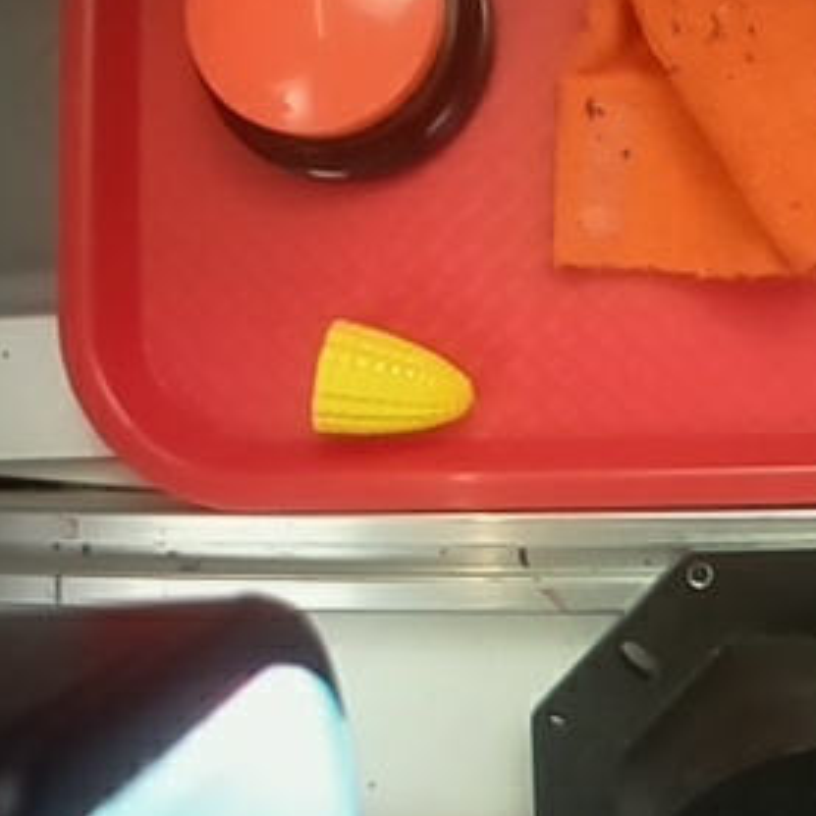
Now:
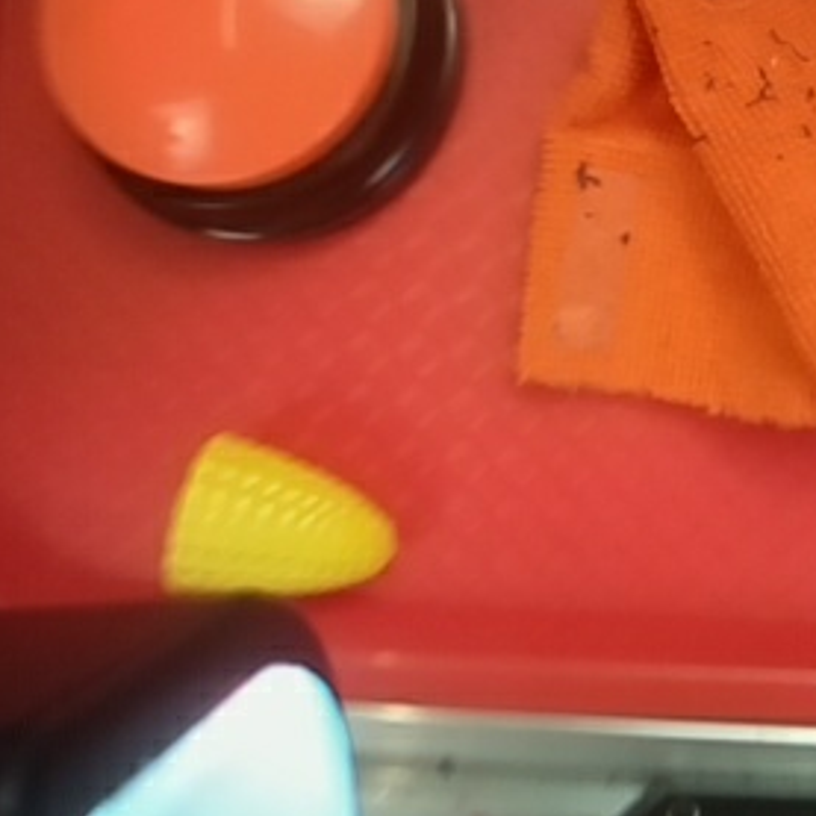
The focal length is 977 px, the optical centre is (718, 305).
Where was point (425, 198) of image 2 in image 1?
[475, 138]
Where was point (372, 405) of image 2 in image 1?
[448, 294]
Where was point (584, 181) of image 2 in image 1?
[592, 112]
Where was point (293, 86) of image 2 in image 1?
[374, 58]
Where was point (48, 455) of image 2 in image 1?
[208, 352]
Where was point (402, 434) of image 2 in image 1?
[471, 315]
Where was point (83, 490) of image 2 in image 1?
[237, 376]
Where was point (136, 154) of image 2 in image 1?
[264, 119]
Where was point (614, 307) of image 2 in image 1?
[621, 205]
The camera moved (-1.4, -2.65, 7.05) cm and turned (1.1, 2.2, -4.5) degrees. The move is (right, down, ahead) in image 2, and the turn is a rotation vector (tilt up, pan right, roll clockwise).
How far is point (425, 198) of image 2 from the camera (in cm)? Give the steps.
Same point in image 1: (475, 138)
Lens distortion: small
Corrected for the turn = (475, 138) rotated by (-1.1, -2.2, 4.5) degrees = (449, 136)
Parallax in y = 136 - 198 = -62 px
Pixels from centre = 136 - 305 = -169 px
Depth = (focal length * move down - pixels from centre * move ahead) / parallax = (977 * (-2.65) - (-169) * 7.05) / (-62) = (-2589.05 - (-1191.45)) / (-62) = -1397.6 / (-62) = 22.5 cm
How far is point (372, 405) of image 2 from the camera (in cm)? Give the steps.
Same point in image 1: (448, 294)
Lens distortion: small
Corrected for the turn = (448, 294) rotated by (-1.1, -2.2, 4.5) degrees = (408, 290)
Parallax in y = 290 - 405 = -115 px
Pixels from centre = 290 - 305 = -15 px
Depth = (focal length * move down - pixels from centre * move ahead) / parallax = (977 * (-2.65) - (-15) * 7.05) / (-115) = (-2589.05 - (-105.75)) / (-115) = -2483.3 / (-115) = 21.6 cm
